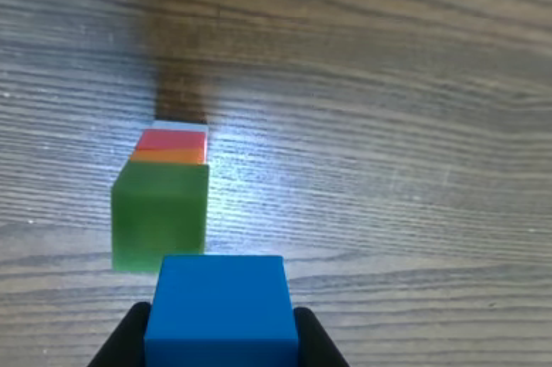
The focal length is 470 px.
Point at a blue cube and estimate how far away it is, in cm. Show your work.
Location: (223, 329)
Edges: (145, 347), (297, 347)
Apparent size = 297 - 145 = 152 px
True size ≈ 2.5 cm
Depth = focal length · true size / apparent size = 470 · 2.5 / 152 = 7.7 cm
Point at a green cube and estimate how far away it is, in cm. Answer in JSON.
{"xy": [159, 192], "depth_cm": 13.5}
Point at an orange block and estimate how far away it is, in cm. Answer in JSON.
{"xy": [185, 156], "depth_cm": 16.2}
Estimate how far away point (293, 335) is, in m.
0.08
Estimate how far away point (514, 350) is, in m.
0.27
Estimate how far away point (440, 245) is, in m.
0.25
